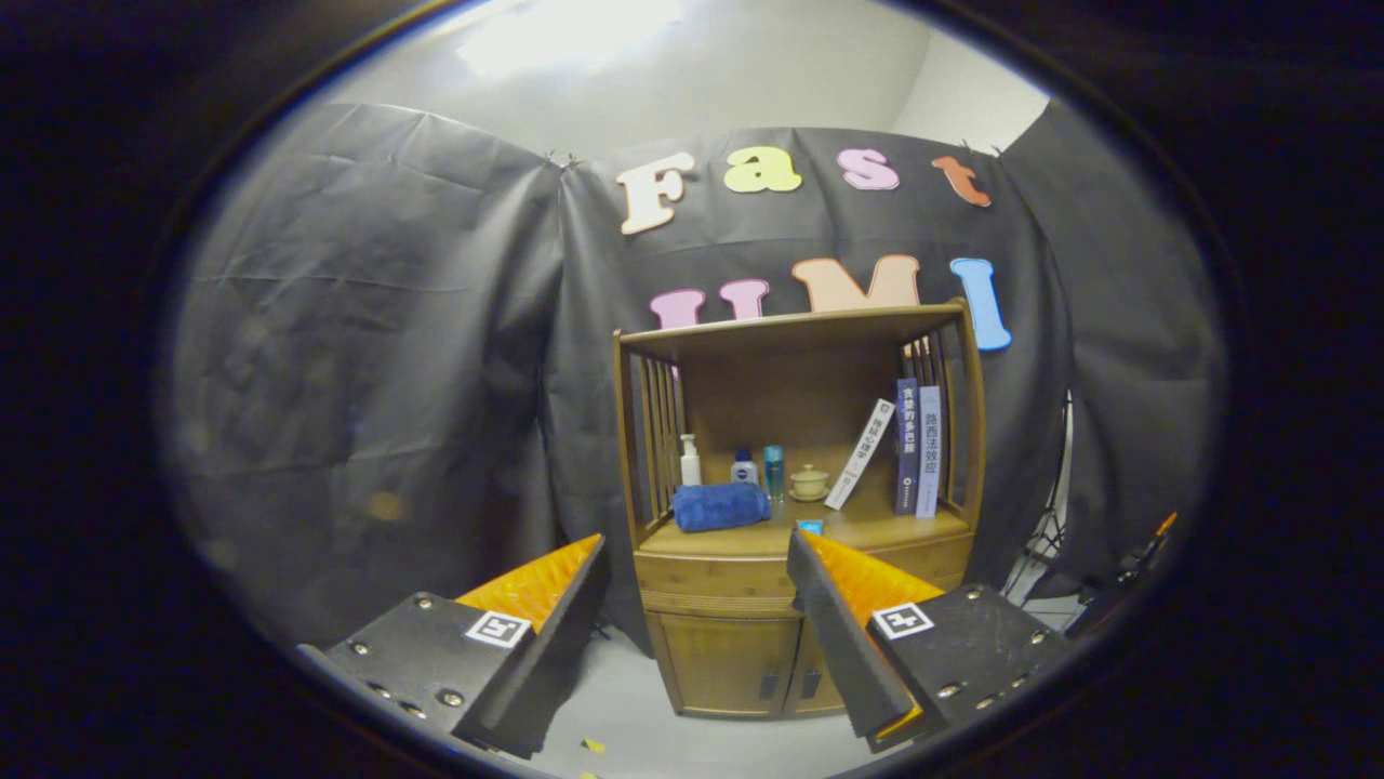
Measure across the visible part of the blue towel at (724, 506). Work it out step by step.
Physical size ~ 17.4 cm
Edges: (674, 510), (769, 504)
Size in the image = sqrt((769 - 674)**2 + (510 - 504)**2) = 95 px
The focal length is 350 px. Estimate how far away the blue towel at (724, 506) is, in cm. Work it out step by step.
Depth = focal length * physical size / size in the image = 350 * 17.4 / 95 = 64.1 cm
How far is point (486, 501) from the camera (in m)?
0.658
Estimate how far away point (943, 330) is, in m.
0.526
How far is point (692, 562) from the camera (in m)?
0.500
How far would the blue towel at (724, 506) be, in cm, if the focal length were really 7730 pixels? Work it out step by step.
Depth = focal length * physical size / size in the image = 7730 * 17.4 / 95 = 1415.8 cm
